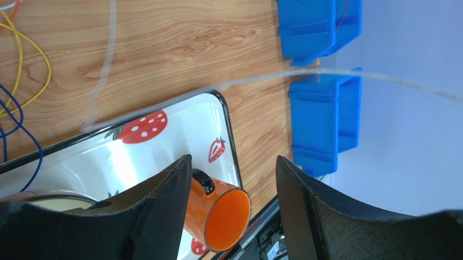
Q1. To blur out the part of the strawberry tray at (100, 163) for privacy, which half of the image can stay sharp, right or left? Format: JSON
A1. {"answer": "right"}

Q2. Moving the strawberry tray at (100, 163) away from the photo's centre by pulling: which side is the puller on, right or left? Format: JSON
A2. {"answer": "left"}

